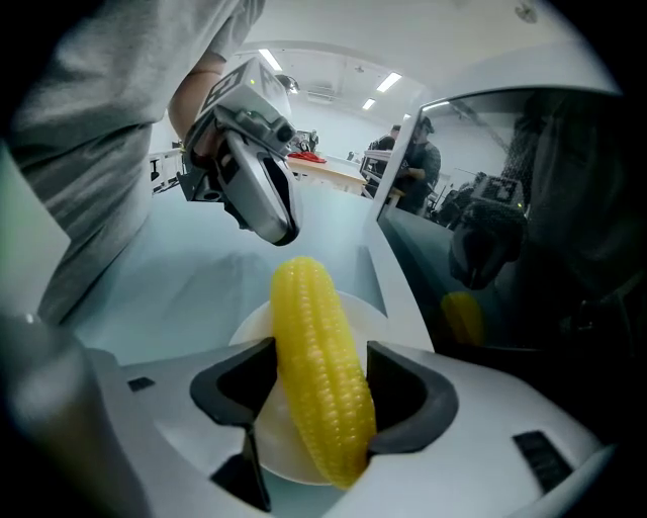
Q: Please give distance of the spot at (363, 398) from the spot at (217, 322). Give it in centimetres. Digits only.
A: 14.1
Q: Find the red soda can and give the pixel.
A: No red soda can visible
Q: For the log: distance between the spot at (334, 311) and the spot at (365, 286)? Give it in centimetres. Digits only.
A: 11.1
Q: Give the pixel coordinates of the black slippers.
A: Not visible
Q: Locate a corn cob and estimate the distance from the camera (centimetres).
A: (318, 384), 7.6 cm
